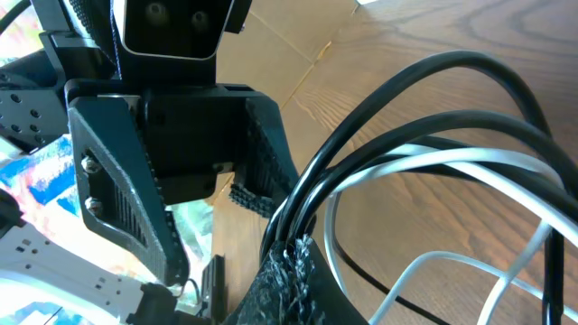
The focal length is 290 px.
Of the two, the spot at <369, 131> and the spot at <245, 44>, which is closest to the camera?
Answer:
The spot at <369, 131> is in front.
Of the two, the spot at <250, 51> and the spot at <536, 86>, which is closest to the camera?
Answer:
The spot at <536, 86> is in front.
Please determine how far apart the spot at <428, 271> and the spot at <245, 44> are.
Answer:
Best guess: 78.5 cm.
